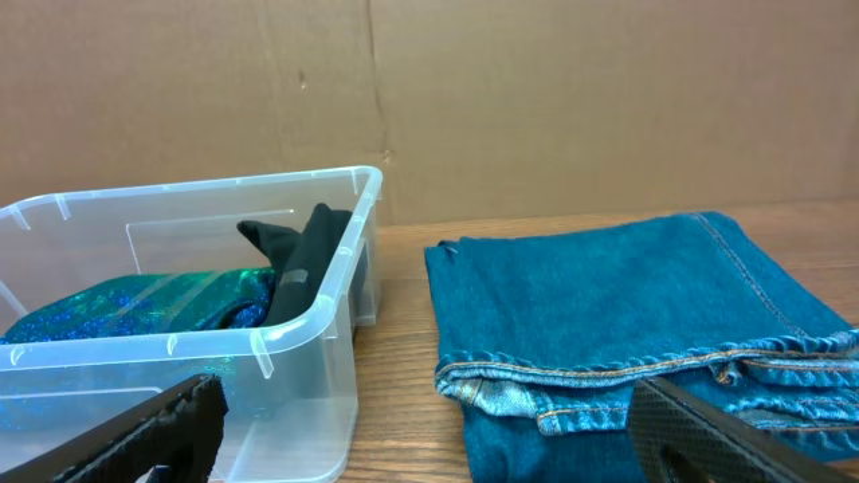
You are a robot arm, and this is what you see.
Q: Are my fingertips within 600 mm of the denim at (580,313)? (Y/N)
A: Y
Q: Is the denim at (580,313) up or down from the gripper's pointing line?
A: The gripper should go down.
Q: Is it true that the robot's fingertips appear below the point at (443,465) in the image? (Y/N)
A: N.
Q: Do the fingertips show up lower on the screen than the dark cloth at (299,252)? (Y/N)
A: Y.
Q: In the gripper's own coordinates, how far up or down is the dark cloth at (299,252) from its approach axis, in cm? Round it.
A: You'd move 9 cm down.
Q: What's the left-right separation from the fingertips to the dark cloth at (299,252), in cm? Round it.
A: 11 cm to the left.
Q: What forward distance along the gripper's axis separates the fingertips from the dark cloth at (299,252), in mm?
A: Around 254 mm to go.
